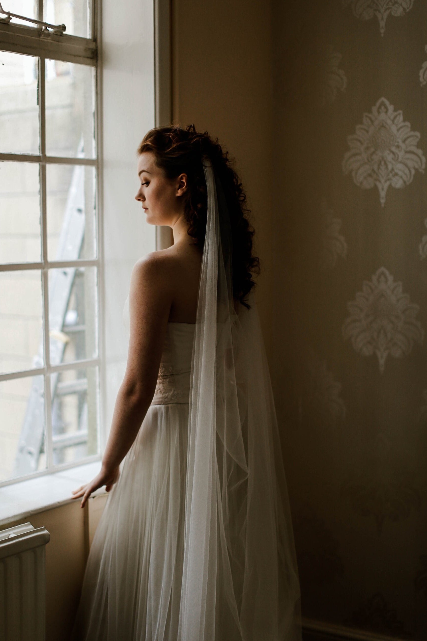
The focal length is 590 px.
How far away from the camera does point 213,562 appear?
1428mm

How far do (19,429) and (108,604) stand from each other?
69 cm

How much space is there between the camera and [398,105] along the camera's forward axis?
201 centimetres

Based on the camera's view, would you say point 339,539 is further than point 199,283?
Yes

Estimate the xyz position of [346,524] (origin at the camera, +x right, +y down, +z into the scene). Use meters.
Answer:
(0.49, 0.76, 2.19)

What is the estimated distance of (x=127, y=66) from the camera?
6.08 ft

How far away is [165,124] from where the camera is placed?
1795 millimetres

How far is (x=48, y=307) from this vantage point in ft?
6.12

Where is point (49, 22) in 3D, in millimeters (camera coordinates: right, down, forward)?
(-504, -914, 1819)

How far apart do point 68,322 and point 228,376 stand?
2.10 meters

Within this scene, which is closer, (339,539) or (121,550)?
(121,550)

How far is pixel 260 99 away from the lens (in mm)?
2177

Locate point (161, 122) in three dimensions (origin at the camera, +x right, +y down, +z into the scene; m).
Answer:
(-0.16, -0.60, 1.79)

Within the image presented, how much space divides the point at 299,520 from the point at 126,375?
3.71 ft

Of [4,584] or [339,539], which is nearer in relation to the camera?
[4,584]

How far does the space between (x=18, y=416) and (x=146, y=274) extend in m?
0.81

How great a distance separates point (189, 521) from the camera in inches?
57.3

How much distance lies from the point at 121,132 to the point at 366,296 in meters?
1.01

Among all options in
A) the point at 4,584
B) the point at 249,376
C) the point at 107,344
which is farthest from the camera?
the point at 107,344

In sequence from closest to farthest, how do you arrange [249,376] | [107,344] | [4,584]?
[4,584], [249,376], [107,344]

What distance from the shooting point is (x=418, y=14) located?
6.44 feet

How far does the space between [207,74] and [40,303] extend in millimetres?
928

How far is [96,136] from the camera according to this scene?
6.49 ft
